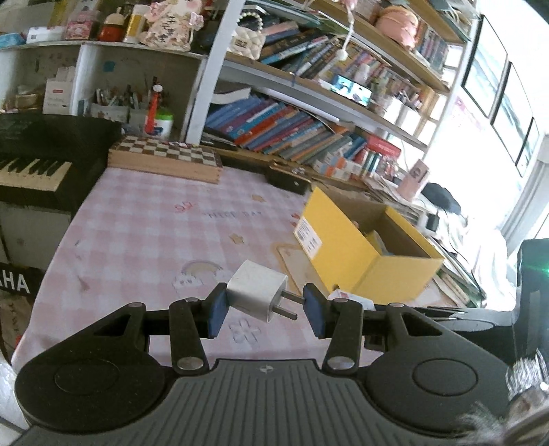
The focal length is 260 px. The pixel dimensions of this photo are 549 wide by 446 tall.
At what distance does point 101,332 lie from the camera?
69mm

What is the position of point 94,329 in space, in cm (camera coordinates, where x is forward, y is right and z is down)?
(6.8, -5.8, 3.4)

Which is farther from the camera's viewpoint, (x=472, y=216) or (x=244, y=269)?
(x=472, y=216)

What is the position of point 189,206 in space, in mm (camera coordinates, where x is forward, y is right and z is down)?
(497, -151, -44)

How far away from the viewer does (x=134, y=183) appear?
0.497m

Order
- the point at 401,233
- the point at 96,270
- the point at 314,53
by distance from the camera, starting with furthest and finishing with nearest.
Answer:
the point at 314,53, the point at 401,233, the point at 96,270

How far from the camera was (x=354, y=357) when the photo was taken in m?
0.061

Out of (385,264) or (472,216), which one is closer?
(385,264)

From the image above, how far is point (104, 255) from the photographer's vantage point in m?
0.313

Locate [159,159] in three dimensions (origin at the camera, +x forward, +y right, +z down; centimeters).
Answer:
(54.8, -24.6, -16.0)

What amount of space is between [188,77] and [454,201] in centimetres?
165.5

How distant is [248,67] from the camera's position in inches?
26.73

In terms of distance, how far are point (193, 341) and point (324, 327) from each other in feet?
0.178

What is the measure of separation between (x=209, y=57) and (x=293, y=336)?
67.0cm

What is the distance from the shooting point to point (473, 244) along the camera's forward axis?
1.588m

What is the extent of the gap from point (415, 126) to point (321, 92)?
1.517ft

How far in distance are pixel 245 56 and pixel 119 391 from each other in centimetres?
75.8

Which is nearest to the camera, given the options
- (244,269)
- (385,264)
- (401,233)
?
(244,269)

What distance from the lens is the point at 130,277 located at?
30.3 centimetres

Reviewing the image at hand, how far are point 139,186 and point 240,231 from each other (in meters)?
0.240

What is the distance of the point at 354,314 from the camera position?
8.7 cm

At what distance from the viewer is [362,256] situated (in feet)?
1.174

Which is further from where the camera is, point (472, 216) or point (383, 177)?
point (472, 216)
